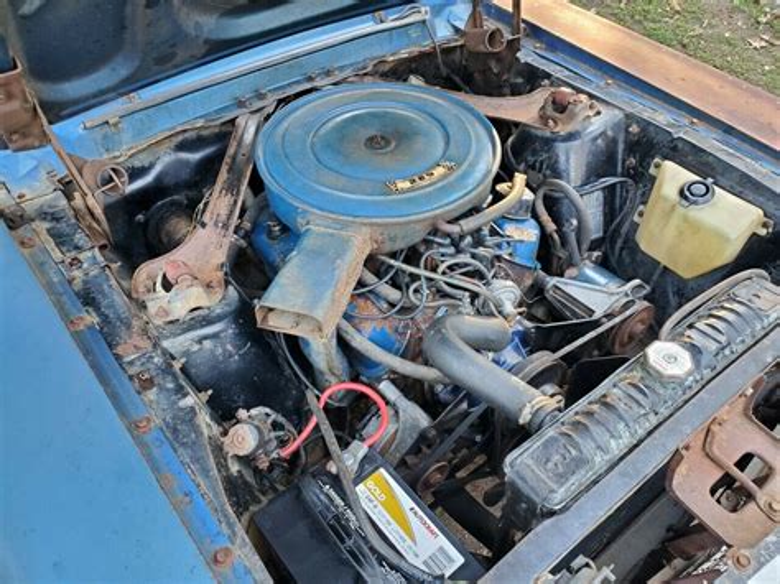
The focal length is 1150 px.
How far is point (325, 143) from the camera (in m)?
2.032
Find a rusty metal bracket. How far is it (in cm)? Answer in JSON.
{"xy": [203, 242], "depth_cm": 198.6}
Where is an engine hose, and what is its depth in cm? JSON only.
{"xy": [482, 372], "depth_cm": 183.2}
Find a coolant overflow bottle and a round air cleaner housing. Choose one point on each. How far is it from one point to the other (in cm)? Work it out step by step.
Coolant overflow bottle: pixel (695, 222), depth ≈ 208.4 cm
Round air cleaner housing: pixel (362, 186), depth ≈ 194.1 cm
Difference across the image ≈ 60.2 cm
Depth difference = 208.4 − 194.1 = 14.3 cm
Straight-line distance = √(difference across the image² + depth difference²) = √(60.2² + 14.3²) = 61.9 cm
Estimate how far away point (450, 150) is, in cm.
202.7
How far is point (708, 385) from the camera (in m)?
1.785
